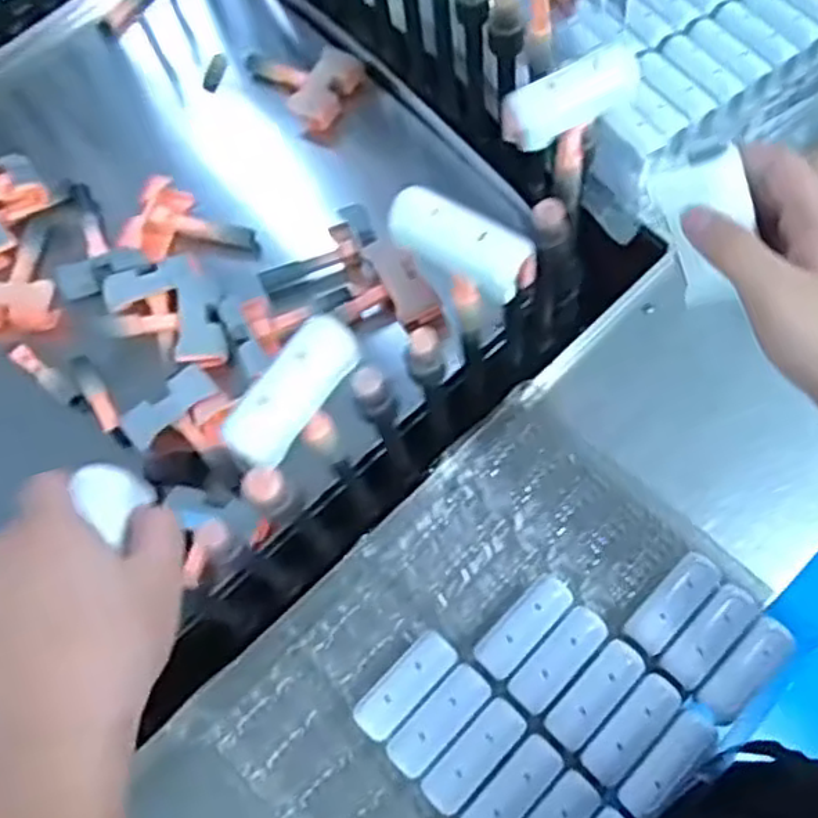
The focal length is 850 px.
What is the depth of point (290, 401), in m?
0.403
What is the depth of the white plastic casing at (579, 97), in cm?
47.7
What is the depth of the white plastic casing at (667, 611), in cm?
57.6
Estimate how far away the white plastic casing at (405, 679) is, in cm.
55.8
